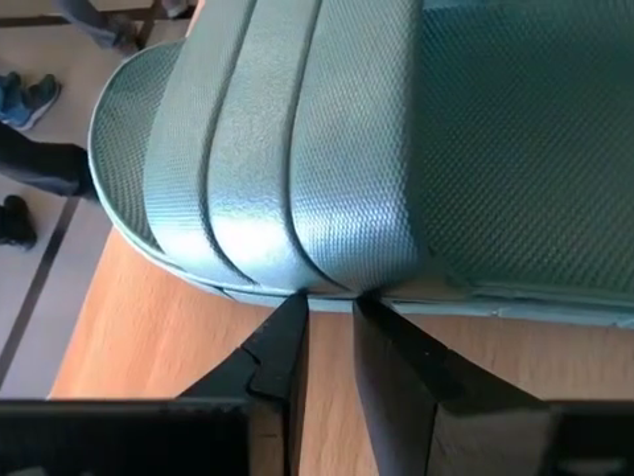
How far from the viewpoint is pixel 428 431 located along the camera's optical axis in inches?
2.43

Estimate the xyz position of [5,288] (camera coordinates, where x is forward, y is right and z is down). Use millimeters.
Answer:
(1306, -992, 162)

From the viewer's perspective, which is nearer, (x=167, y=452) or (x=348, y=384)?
(x=167, y=452)

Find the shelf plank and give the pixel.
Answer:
[177,332]

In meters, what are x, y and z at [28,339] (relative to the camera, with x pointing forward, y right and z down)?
(1.216, -0.856, 0.300)

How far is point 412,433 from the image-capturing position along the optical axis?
0.07 metres

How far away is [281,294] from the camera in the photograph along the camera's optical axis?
112 mm

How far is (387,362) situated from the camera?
77mm

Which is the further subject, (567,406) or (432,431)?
(432,431)

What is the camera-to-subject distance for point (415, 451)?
6.6cm

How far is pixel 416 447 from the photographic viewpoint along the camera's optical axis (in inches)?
2.57

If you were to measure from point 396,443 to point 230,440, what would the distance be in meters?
0.05

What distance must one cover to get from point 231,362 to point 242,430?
0.04 m

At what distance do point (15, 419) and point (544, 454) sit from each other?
0.04 metres

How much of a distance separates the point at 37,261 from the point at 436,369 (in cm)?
152.4

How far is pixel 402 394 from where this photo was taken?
7.1 centimetres

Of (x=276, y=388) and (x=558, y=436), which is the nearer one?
(x=558, y=436)

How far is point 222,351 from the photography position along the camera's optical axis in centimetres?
15.4
